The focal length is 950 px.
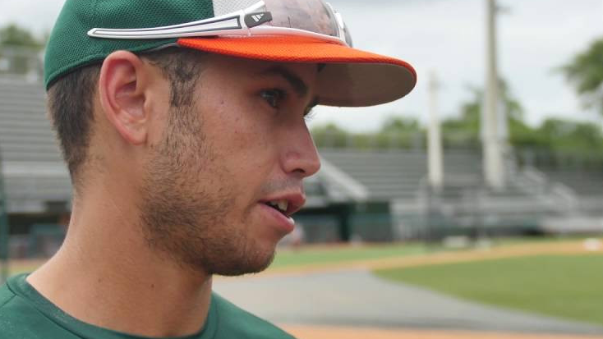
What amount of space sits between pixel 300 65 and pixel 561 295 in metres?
14.2

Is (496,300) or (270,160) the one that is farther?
(496,300)

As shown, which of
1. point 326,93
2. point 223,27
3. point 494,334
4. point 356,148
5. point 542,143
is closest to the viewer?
point 223,27

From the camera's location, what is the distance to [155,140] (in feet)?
5.32

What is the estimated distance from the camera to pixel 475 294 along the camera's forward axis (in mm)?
15681

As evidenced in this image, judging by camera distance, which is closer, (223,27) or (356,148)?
(223,27)

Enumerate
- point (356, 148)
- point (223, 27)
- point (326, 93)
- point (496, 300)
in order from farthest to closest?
point (356, 148)
point (496, 300)
point (326, 93)
point (223, 27)

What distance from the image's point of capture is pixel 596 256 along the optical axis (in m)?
25.3

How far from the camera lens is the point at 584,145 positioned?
64.0 metres

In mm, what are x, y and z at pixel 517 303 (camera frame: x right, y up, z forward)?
(3227, -2004, 14138)

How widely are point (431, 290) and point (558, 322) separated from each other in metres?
4.80

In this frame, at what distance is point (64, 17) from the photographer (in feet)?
5.58

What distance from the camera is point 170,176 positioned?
162 cm

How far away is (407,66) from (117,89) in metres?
0.52

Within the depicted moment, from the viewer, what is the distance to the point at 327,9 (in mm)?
1692

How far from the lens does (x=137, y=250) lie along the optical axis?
1.69 metres

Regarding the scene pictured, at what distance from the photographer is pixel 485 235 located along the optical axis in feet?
121

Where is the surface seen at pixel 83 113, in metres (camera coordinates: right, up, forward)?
(-0.39, 0.10, 1.71)

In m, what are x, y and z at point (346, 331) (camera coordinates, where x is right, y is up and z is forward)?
(0.56, -2.01, 11.78)

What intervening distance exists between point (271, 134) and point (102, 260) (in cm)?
38

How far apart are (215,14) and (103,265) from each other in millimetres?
490

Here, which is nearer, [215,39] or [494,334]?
[215,39]

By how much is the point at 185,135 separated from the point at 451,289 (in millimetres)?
15508
